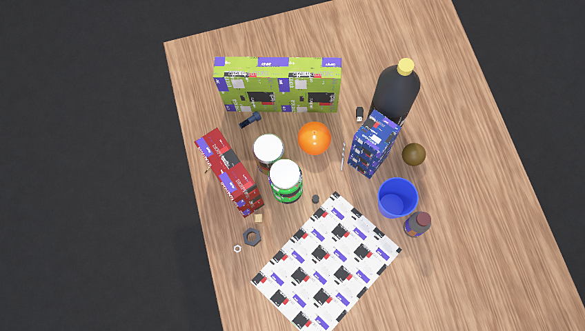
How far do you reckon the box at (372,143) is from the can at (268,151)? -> Approximately 24.4 centimetres.
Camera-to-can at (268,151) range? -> Approximately 109.2 centimetres.
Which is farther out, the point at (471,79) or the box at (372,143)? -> The point at (471,79).
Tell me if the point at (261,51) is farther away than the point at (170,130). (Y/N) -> N.
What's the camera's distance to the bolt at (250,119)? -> Approximately 121.5 centimetres.
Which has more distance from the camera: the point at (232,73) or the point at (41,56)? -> The point at (41,56).
